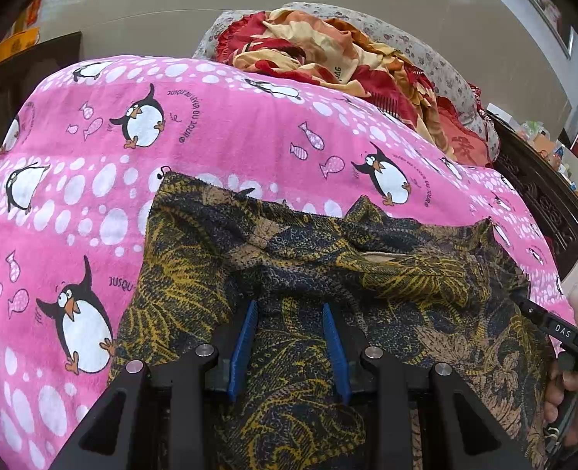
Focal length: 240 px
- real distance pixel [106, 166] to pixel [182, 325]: 115 millimeters
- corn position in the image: not visible
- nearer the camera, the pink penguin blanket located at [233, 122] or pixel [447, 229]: the pink penguin blanket located at [233, 122]
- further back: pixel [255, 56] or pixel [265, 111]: pixel [255, 56]
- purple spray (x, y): not found
